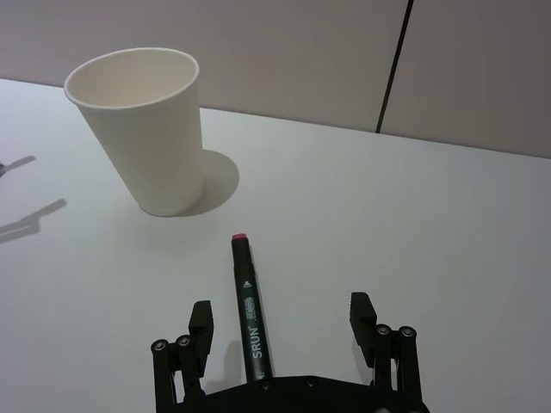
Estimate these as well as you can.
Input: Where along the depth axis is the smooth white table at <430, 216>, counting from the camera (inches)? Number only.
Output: 11.4
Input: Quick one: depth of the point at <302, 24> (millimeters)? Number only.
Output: 304
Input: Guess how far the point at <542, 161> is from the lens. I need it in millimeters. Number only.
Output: 334
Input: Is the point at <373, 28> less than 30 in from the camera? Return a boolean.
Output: True
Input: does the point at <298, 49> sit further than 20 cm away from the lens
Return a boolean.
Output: True
